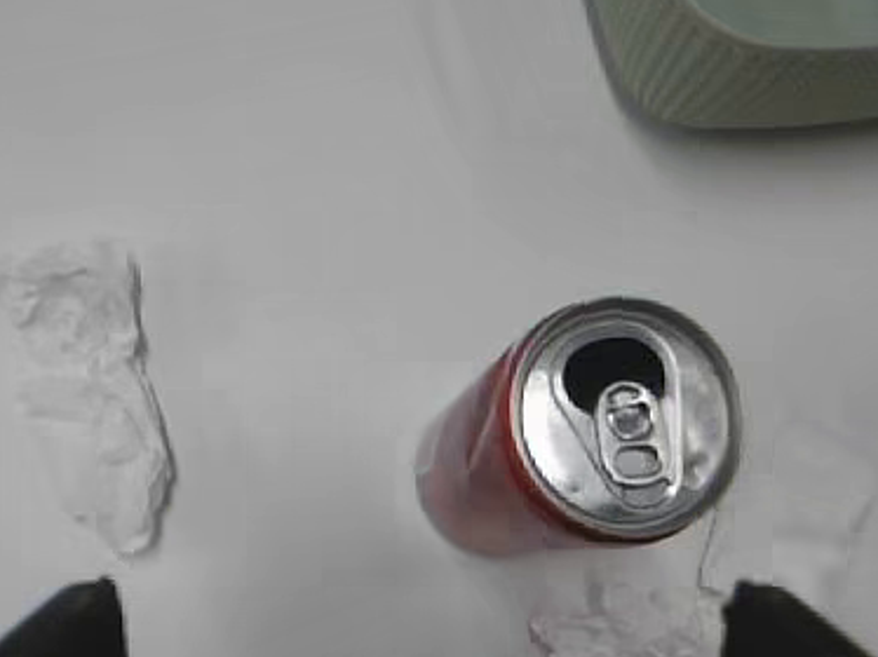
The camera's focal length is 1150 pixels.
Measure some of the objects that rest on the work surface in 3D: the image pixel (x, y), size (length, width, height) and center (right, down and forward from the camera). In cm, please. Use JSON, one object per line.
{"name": "red soda can", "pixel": [611, 421], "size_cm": [5.4, 5.3, 14.1], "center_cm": [2.9, 3.8, 32.3]}

